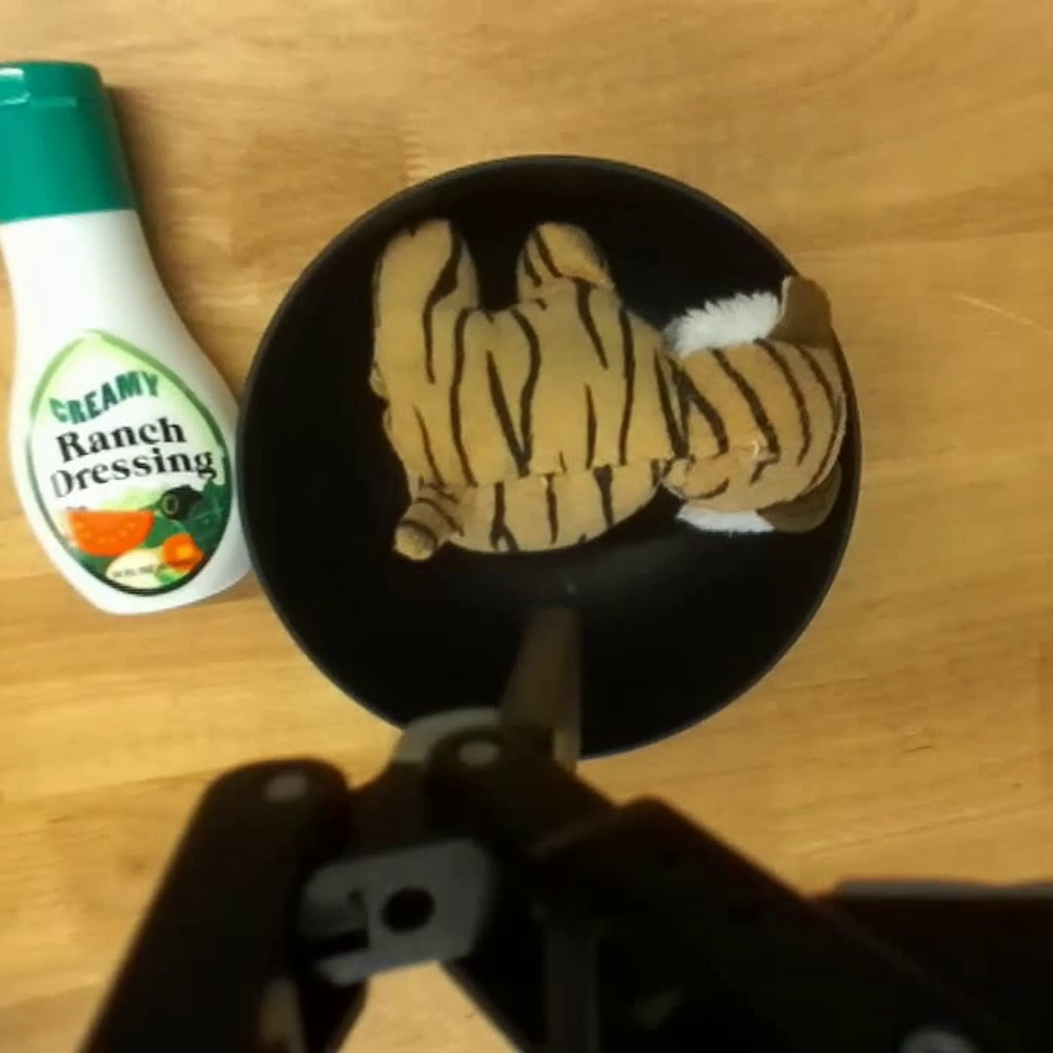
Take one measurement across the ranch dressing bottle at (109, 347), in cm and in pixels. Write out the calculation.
Actual size: about 14.6 cm
Edges: (67, 63), (150, 613)
Size in pixels = sqrt((150 - 67)^2 + (613 - 63)^2) = 556 px
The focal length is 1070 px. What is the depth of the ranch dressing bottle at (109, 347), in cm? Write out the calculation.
Distance from the camera = focal length * actual size / size in pixels = 1070 * 14.6 / 556 = 28.1 cm
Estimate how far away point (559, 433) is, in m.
0.263
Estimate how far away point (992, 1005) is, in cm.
8.2
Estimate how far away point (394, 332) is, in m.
0.272
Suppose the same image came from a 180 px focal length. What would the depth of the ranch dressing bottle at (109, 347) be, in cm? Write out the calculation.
Distance from the camera = focal length * actual size / size in pixels = 180 * 14.6 / 556 = 4.7 cm
